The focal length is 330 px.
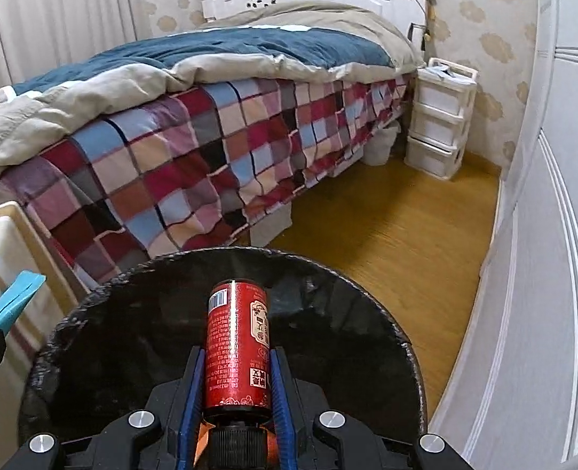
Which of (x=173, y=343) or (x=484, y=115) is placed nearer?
(x=173, y=343)

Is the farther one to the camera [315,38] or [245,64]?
[315,38]

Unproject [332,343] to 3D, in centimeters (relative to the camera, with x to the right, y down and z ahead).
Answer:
(3.6, 8.3, 24.7)

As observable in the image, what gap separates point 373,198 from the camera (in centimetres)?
139.6

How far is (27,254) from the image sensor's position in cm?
22.2

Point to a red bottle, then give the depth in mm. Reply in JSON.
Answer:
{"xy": [236, 346], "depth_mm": 105}

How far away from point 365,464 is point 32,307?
0.858ft

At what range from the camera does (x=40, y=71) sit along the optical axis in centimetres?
140.8

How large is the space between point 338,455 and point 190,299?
23.4 cm

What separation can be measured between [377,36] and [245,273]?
1404 mm

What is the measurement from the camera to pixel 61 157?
1.243ft

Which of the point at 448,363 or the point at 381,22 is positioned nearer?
the point at 448,363

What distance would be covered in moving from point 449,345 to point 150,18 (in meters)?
2.68

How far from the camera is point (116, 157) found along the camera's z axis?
17.60 inches

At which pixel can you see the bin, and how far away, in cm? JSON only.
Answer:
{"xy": [345, 306], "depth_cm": 24.5}

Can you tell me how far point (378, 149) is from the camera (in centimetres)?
152.5

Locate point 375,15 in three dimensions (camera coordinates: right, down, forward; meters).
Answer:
(0.486, -1.132, 1.378)

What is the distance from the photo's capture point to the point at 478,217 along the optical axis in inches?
52.38

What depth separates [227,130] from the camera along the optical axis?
2.072ft
